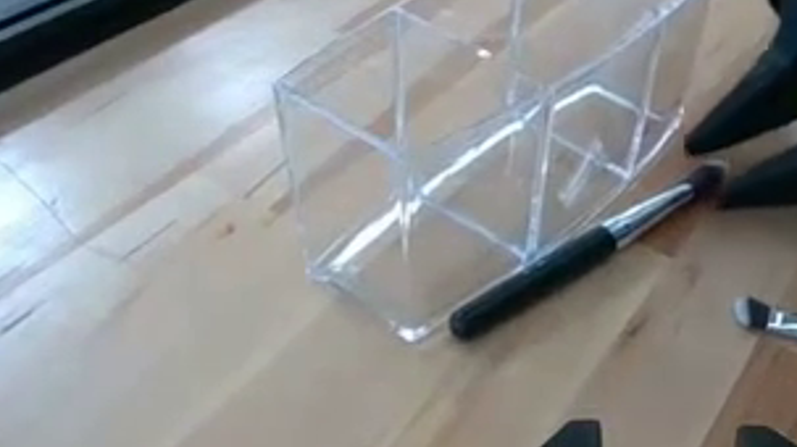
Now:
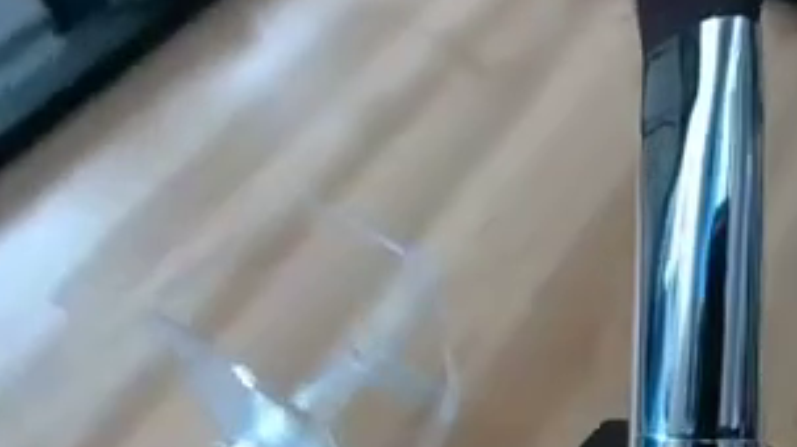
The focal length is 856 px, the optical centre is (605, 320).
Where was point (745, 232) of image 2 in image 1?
moved
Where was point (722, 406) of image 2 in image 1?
moved
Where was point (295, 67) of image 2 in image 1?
out of view
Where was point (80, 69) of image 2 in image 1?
out of view
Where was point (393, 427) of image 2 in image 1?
[630, 131]
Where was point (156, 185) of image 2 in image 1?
out of view
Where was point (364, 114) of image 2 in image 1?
out of view
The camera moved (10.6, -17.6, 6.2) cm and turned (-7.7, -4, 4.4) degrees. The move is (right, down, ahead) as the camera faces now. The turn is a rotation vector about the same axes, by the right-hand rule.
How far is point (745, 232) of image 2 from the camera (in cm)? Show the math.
Match in image 1: it moved, so can't triangulate
Depth by eye ~ 7.6 cm
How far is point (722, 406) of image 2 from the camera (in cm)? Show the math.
Match in image 1: it moved, so can't triangulate
Depth by eye ~ 7.6 cm
